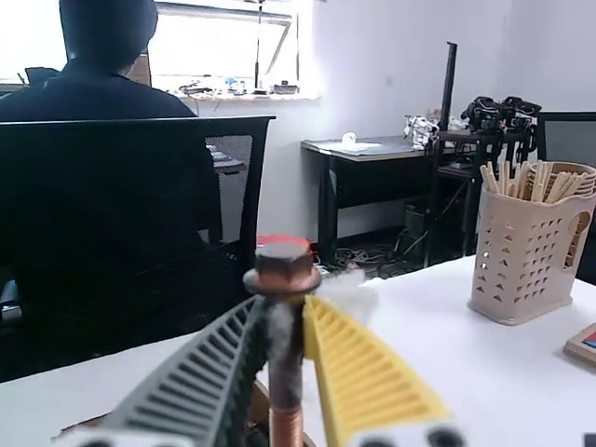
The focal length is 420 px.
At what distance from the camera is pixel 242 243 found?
0.876 m

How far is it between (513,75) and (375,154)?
1.149 metres

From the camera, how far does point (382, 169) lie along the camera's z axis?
2173mm

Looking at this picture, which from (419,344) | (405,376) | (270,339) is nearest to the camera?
(405,376)

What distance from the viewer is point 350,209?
7.801ft

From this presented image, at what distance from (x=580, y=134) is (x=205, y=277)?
4.765 ft

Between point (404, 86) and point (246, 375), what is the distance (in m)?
2.435

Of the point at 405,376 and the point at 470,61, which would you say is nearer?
the point at 405,376

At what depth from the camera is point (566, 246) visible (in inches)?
20.48

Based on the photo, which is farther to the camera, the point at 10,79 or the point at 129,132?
the point at 10,79

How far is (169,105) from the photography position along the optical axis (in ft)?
2.842

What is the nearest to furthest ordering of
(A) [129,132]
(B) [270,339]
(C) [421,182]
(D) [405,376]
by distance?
1. (D) [405,376]
2. (B) [270,339]
3. (A) [129,132]
4. (C) [421,182]

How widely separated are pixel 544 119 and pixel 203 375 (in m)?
1.848

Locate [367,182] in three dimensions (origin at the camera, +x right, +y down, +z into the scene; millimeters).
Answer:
(351, -207, 2165)

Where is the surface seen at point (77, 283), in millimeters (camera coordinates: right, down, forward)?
(-390, 106, 742)

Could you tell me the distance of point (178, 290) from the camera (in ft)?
2.747

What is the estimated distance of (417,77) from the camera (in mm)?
2341

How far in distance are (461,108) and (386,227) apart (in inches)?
32.44

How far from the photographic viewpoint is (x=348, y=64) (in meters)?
2.171

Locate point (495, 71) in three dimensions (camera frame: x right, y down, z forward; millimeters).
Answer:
(1166, -901, 2502)

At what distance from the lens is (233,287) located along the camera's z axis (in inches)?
35.66

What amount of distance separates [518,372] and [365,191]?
1.775 m

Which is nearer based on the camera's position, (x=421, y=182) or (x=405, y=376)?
(x=405, y=376)
